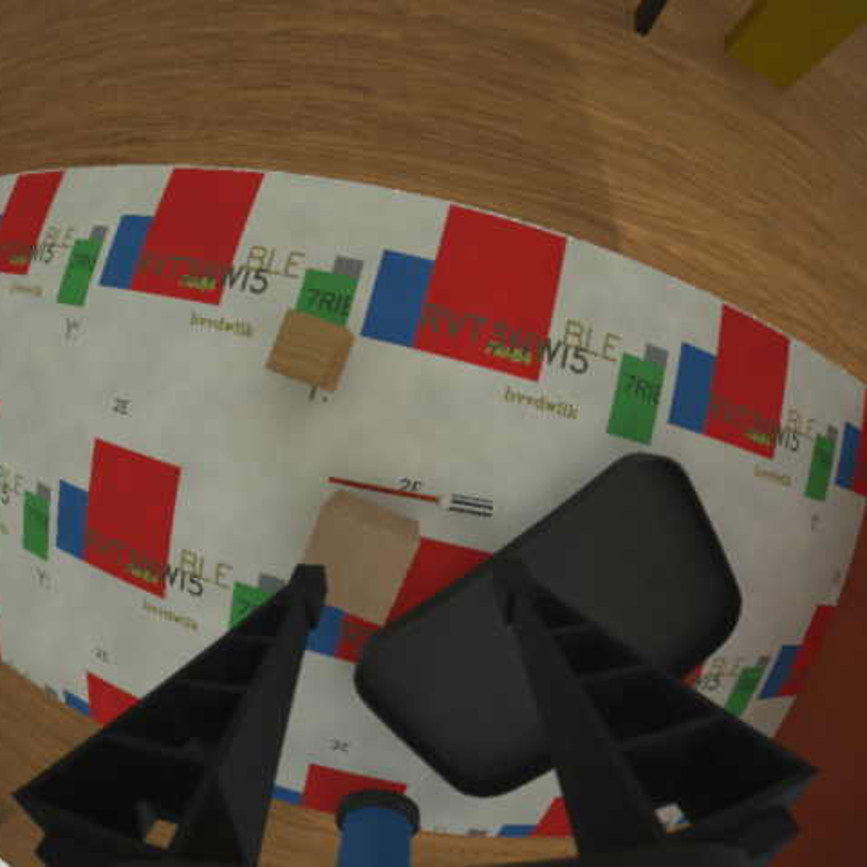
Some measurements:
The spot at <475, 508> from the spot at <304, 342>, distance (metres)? About 0.175 m.
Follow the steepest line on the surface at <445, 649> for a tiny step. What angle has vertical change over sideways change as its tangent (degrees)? About 0°.
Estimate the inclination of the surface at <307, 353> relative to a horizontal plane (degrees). About 0°.
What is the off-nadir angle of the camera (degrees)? About 3°.
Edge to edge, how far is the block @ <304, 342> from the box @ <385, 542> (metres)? About 0.074 m.
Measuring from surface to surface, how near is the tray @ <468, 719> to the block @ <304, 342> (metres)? About 0.177 m.
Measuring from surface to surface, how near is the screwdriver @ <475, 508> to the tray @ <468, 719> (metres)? About 0.028 m.
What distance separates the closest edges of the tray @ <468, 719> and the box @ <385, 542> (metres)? About 0.024 m.
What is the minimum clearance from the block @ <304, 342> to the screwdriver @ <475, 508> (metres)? About 0.064 m.
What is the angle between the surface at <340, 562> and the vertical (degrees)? About 90°.
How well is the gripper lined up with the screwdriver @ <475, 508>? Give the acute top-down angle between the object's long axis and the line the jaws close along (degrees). About 12°.
